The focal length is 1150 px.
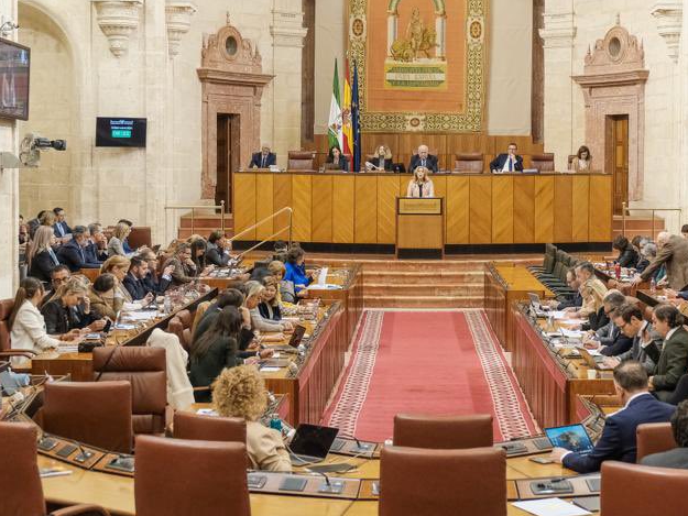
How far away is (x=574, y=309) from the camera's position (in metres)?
10.7

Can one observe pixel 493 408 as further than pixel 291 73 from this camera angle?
No

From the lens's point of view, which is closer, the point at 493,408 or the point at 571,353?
the point at 571,353

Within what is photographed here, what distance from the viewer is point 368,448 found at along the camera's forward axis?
17.9 feet

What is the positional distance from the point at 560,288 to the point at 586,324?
3083 millimetres

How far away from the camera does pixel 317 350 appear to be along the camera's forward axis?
30.3ft

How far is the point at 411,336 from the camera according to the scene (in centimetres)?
1411

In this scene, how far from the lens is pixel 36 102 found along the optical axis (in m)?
18.6

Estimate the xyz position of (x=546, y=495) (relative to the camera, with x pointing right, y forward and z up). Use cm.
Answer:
(82, 468, -96)

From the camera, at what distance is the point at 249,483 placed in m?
4.86

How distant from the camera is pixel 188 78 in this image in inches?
780

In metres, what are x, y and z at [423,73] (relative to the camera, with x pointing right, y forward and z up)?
(1.59, 22.97, 3.71)

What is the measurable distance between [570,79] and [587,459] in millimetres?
17503

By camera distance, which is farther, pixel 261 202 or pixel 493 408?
pixel 261 202

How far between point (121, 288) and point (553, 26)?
43.5ft

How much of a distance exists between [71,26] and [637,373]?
47.3 ft

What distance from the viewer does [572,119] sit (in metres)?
21.7

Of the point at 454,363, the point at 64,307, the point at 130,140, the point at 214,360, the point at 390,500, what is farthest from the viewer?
the point at 130,140

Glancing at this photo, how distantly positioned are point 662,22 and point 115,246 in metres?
9.56

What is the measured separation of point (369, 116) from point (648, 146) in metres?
5.85

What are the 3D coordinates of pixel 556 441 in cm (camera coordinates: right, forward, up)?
(100, 543, -87)

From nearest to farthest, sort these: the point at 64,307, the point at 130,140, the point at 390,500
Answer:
the point at 390,500, the point at 64,307, the point at 130,140

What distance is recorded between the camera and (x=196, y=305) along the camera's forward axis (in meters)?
10.7
